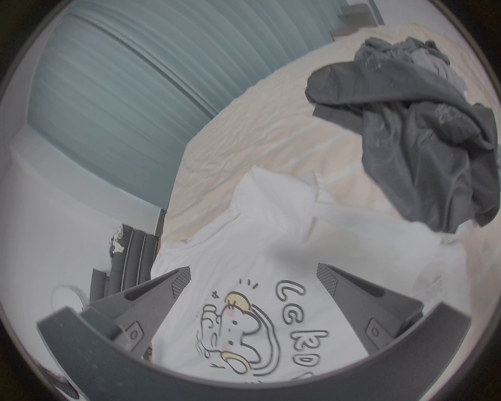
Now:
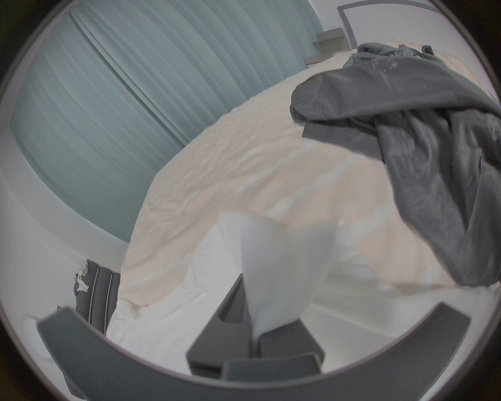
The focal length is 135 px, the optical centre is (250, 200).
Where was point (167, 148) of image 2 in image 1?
[195, 119]
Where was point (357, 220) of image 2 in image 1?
[334, 170]
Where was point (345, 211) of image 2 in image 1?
[328, 165]
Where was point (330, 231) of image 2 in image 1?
[316, 175]
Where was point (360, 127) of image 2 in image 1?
[353, 111]
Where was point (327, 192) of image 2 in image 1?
[320, 154]
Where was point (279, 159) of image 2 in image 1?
[294, 131]
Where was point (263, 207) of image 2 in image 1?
[280, 162]
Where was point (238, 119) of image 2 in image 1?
[263, 94]
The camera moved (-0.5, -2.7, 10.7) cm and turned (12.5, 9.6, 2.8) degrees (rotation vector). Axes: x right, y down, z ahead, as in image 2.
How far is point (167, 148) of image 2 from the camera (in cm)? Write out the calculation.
Match in image 1: (195, 119)
Lens distortion: too large to triangulate
Estimated depth ≈ 101.3 cm
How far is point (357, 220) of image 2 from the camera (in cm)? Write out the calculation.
Match in image 1: (334, 170)
Lens distortion: too large to triangulate
Estimated depth ≈ 10.7 cm
